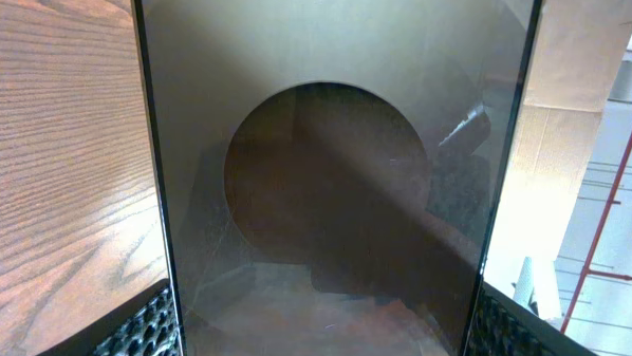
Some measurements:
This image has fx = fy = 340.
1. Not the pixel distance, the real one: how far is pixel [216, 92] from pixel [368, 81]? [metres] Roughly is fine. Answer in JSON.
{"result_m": 0.03}
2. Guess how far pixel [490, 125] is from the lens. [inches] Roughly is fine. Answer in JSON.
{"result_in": 3}
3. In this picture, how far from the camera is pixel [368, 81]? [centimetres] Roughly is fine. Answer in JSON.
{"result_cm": 7}
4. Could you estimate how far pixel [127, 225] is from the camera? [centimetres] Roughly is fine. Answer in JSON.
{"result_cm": 33}
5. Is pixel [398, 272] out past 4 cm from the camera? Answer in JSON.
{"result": true}
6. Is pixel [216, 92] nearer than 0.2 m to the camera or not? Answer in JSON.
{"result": true}
